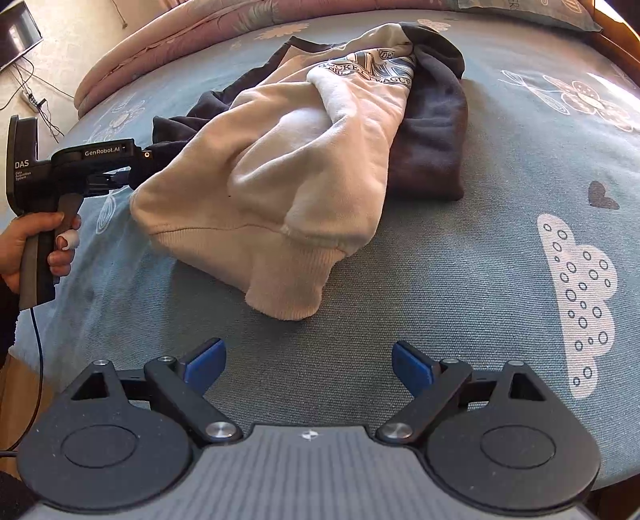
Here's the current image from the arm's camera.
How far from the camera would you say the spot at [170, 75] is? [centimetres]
The camera is separated from the spot at [170, 75] by 66.2 cm.
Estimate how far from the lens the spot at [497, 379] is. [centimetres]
From where the picture was taken, the spot at [497, 379] is about 8.5 cm away.
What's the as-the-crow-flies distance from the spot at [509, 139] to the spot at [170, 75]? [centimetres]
In the real scene, the spot at [509, 139] and the spot at [170, 75] are separated by 88.9 cm, point to point.
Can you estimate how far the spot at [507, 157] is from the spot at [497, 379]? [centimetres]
In the real scene, the spot at [497, 379] and the spot at [507, 157] are separated by 22.1 cm, point to point.
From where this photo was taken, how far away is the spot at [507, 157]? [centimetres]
The spot at [507, 157] appears at a camera distance of 21.1 cm.
